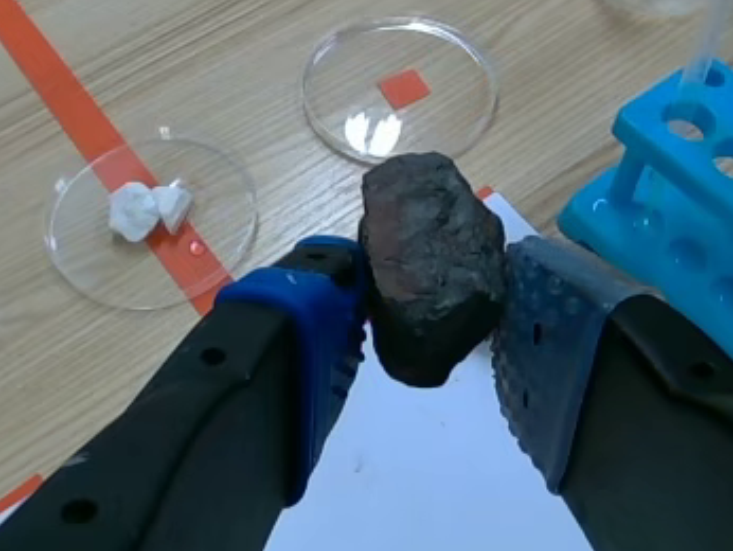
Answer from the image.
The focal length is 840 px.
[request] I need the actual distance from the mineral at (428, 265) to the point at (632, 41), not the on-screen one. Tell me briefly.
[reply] Between the mineral at (428, 265) and the point at (632, 41), the distance is 31.1 centimeters.
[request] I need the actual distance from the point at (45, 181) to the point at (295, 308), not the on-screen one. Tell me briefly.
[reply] Between the point at (45, 181) and the point at (295, 308), the distance is 28.0 centimeters.
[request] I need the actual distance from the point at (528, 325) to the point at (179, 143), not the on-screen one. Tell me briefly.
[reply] Between the point at (528, 325) and the point at (179, 143), the distance is 26.7 centimeters.
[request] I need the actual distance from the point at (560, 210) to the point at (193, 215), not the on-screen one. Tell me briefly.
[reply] Between the point at (560, 210) and the point at (193, 215), the distance is 15.2 centimeters.
